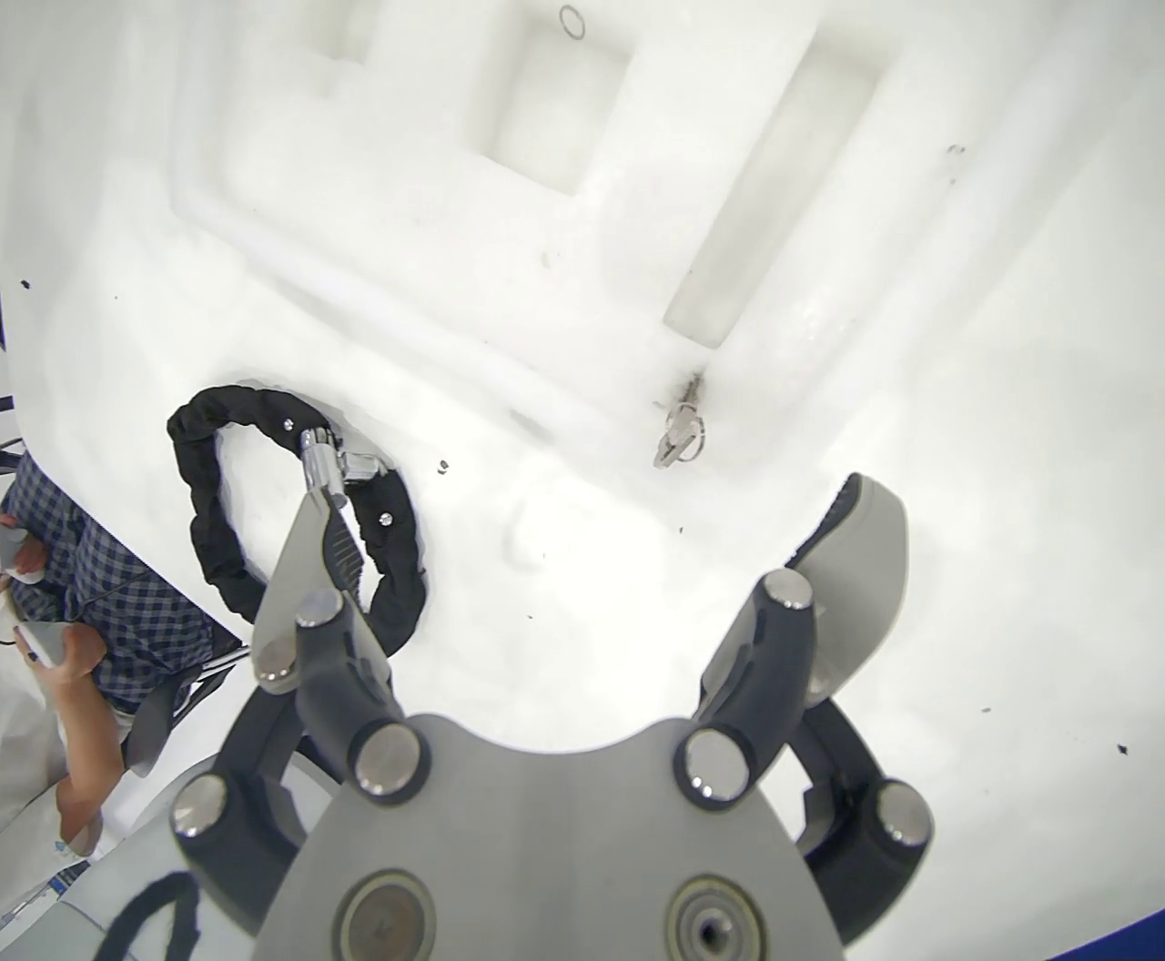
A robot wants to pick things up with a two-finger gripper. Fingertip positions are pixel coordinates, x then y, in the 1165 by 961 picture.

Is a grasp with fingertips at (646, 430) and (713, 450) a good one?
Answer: Yes

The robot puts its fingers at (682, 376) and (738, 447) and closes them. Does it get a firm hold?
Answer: No

